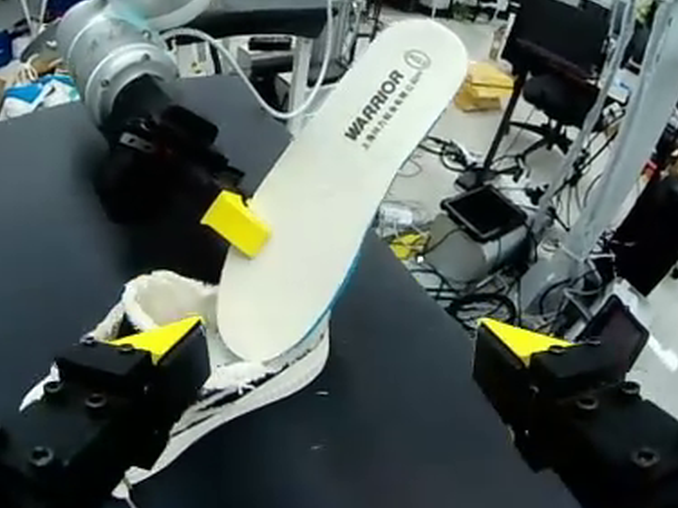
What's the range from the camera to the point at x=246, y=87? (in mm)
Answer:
630 millimetres
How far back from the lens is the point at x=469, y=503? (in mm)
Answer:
233 millimetres
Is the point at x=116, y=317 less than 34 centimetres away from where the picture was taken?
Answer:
yes
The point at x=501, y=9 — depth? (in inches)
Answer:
207.7 inches
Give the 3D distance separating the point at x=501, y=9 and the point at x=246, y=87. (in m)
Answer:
6.801 metres
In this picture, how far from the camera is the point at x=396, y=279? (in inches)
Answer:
14.9 inches
